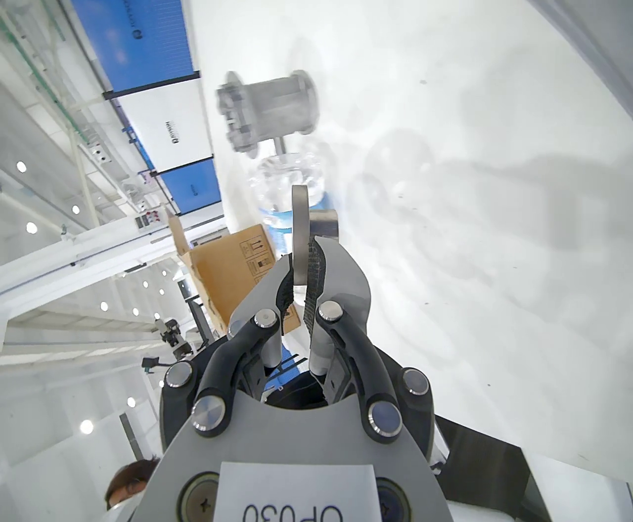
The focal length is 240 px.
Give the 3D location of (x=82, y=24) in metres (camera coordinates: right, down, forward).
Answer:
(-1.889, -1.987, 1.745)

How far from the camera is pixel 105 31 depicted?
187.9cm

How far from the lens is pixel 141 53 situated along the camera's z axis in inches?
86.18

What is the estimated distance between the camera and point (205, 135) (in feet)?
11.241

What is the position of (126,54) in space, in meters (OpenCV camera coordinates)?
(-1.735, -1.974, 2.129)

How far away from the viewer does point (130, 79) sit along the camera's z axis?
92.77 inches

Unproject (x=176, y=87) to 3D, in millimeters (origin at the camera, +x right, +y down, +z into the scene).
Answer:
(-1485, -1955, 2649)

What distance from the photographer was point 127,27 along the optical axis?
1942mm

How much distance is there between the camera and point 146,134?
2981 millimetres

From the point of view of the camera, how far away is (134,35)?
2.022 meters

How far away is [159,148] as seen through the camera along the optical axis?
3.258 meters

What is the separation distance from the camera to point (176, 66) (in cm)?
244.9
